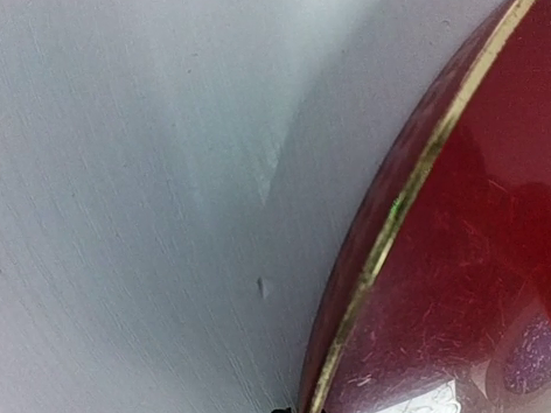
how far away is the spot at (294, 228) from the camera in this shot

~0.080 m.

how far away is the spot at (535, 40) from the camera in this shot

~0.074 m.

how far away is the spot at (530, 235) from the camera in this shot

~0.090 m.

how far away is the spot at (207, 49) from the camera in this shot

~0.068 m.

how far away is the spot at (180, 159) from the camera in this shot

~0.073 m.

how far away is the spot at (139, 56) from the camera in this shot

~0.066 m.

